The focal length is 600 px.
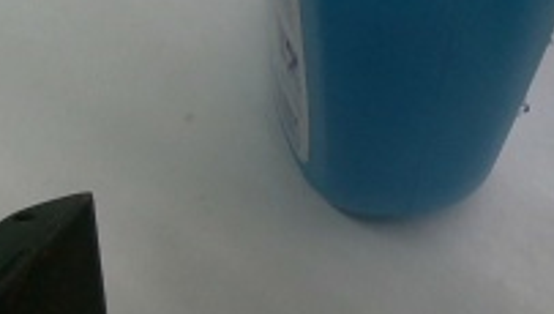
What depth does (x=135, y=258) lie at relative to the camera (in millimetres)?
134

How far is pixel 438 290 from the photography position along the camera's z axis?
0.407 ft

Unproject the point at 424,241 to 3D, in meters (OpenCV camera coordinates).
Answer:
(0.033, 0.019, 0.130)

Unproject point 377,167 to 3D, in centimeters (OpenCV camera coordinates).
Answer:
(1.9, 0.2, 10.8)

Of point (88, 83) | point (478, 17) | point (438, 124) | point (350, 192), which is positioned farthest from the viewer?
point (88, 83)

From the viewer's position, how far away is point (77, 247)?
0.282ft

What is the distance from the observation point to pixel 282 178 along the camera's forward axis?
0.462 feet

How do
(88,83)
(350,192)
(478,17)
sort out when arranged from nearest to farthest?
(478,17), (350,192), (88,83)

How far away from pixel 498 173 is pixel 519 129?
14mm

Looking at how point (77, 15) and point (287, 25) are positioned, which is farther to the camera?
point (77, 15)

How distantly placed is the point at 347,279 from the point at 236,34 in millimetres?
75

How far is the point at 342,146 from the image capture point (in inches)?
4.15

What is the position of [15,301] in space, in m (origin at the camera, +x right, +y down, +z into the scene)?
(-0.030, 0.017, 0.070)

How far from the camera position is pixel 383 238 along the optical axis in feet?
0.430

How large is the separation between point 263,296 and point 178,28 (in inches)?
3.14

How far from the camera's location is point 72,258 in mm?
84

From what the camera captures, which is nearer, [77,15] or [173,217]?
[173,217]

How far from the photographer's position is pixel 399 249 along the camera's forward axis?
129 millimetres

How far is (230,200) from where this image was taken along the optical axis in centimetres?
13.9

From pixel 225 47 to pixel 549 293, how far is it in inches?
3.97

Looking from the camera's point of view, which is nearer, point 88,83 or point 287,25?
point 287,25

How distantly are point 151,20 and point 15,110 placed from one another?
4.3 cm

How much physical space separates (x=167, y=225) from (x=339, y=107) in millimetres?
60
